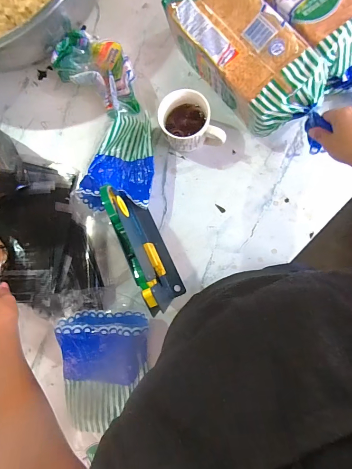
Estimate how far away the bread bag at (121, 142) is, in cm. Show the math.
Opposite edges: (67, 32), (103, 208)
Actual span ≈ 34.7 cm
Span in pixels = sqrt((103 - 67)^2 + (208 - 32)^2) = 180 px
Focal length ≈ 290 px
Depth = focal length * actual span / span in pixels = 290 * 34.7 / 180 = 55.9 cm
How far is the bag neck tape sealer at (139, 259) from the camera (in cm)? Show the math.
Opposite edges: (106, 185), (165, 311)
Actual span ≈ 23.5 cm
Span in pixels = sqrt((165 - 106)^2 + (311 - 185)^2) = 139 px
Depth = focal length * actual span / span in pixels = 290 * 23.5 / 139 = 49.0 cm
